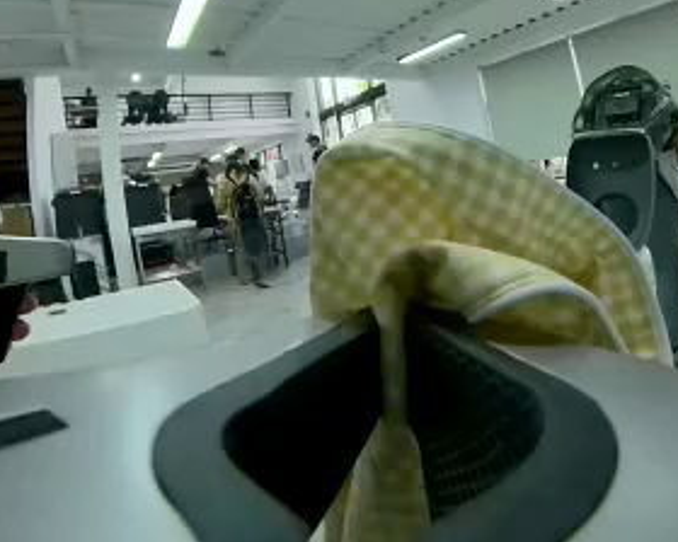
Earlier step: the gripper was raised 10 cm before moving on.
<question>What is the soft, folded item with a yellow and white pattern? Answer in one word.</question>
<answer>Cloth</answer>
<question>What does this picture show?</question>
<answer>A close-up of a dark gripper holding a yellow and white checked cloth in a bright, open workspace with people and desks in the background.</answer>
<question>I want to know how far the cloth @ (473, 209) is from the camera.</question>
<answer>0.3 feet</answer>
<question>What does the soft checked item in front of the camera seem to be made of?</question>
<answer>Woven fabric</answer>
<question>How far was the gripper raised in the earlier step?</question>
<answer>The gripper was raised 10 cm.</answer>
<question>Estimate depth: the spot at (541, 180).</question>
<answer>0.3 feet</answer>
